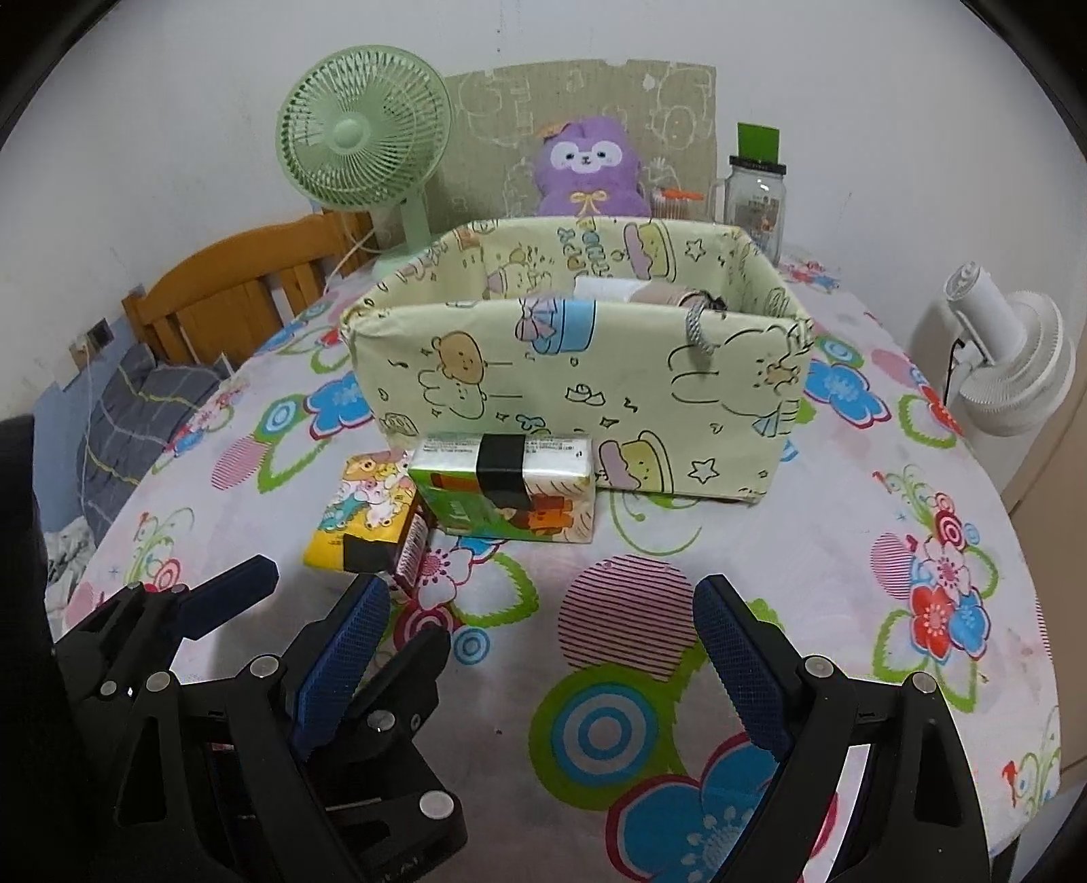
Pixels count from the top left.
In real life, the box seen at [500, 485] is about 70 millimeters long.
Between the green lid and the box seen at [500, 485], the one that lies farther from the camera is the green lid.
